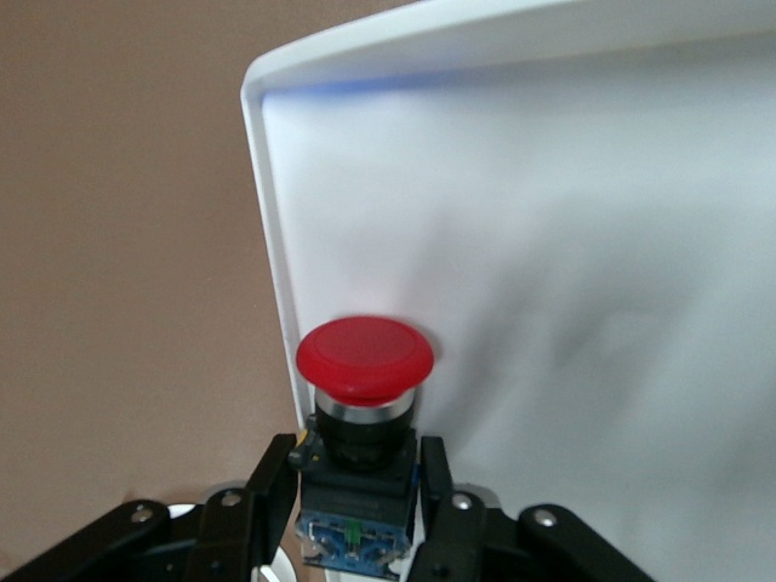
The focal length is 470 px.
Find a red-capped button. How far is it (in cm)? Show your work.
Pixel: (365, 360)
Endpoints: (297, 361), (433, 361)
Span in the image = 433 - 297 = 136 px
Actual span ≈ 3.8 cm
Depth = focal length · actual span / span in the image = 470 · 3.8 / 136 = 13.1 cm
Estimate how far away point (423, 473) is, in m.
0.135
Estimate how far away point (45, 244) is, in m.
0.320
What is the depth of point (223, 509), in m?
0.112
